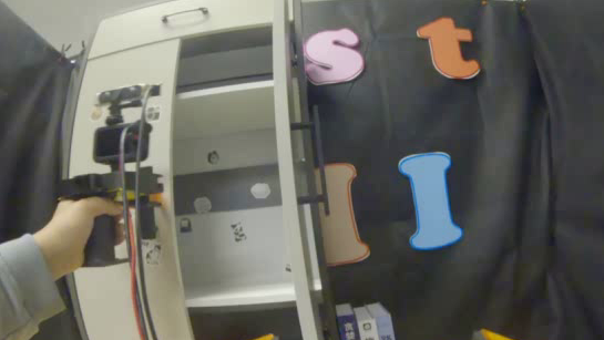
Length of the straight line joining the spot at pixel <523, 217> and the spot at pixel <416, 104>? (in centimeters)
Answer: 52.8
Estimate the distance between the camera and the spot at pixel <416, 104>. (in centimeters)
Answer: 104.8
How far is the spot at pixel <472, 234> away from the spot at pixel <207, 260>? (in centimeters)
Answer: 76.9
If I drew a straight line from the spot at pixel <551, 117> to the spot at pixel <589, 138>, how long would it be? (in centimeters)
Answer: 19.8
